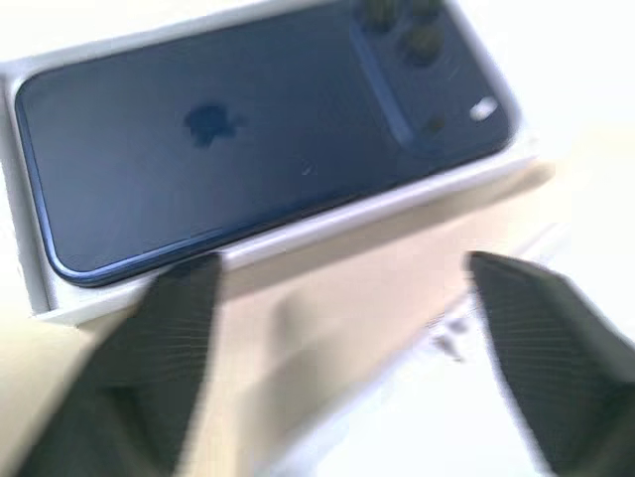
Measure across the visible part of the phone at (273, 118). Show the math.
Real size: about 16.1 cm
Edges: (31, 190), (476, 59)
Size in pixels = sqrt((476 - 31)^2 + (190 - 59)^2) = 464 px
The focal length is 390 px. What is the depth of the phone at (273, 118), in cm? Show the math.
Depth = focal length * real size / size in pixels = 390 * 16.1 / 464 = 13.5 cm
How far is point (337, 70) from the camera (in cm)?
14.3
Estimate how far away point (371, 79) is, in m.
0.143
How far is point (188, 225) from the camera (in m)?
0.117
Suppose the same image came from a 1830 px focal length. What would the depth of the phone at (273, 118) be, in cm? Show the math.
Depth = focal length * real size / size in pixels = 1830 * 16.1 / 464 = 63.5 cm
